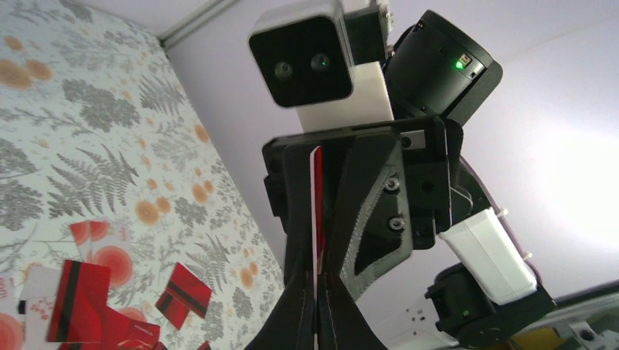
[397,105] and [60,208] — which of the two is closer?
[397,105]

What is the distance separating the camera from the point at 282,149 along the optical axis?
0.546 feet

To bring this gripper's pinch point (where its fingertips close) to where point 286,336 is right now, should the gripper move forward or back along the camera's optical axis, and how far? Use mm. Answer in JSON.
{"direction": "back", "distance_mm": 37}

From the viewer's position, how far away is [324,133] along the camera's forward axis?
0.545 ft

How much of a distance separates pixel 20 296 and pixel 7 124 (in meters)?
0.20

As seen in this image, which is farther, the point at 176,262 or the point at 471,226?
the point at 176,262

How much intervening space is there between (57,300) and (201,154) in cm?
40.7

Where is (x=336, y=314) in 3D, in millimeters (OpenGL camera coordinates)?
(5, -29, -65)

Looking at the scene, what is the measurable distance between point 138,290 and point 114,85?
35.2 cm

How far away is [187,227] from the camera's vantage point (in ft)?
1.82

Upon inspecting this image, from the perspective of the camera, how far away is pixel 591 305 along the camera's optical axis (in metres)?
0.72

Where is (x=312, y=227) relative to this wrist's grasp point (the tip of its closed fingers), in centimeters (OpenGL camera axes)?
(-0.1, 1.6, -1.4)

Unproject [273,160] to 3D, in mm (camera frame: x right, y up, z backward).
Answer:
(-20, 8, -171)

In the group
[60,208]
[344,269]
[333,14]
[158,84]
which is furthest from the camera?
[158,84]

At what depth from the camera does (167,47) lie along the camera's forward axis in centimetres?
80.0

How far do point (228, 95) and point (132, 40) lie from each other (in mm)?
235

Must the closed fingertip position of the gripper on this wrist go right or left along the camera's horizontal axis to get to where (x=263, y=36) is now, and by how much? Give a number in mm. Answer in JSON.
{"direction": "left", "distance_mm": 23}

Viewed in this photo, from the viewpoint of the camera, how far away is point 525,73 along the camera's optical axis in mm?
656

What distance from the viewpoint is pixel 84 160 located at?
426 mm

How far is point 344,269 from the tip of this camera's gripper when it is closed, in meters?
0.01

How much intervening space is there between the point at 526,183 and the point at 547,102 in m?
0.18

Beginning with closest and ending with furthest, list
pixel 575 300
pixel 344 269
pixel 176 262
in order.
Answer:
pixel 344 269
pixel 176 262
pixel 575 300

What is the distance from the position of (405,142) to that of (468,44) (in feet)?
0.28

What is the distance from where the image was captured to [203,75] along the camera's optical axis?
0.80m

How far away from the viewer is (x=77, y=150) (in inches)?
16.68

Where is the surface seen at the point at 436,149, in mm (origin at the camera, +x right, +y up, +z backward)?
(64, 13, -160)
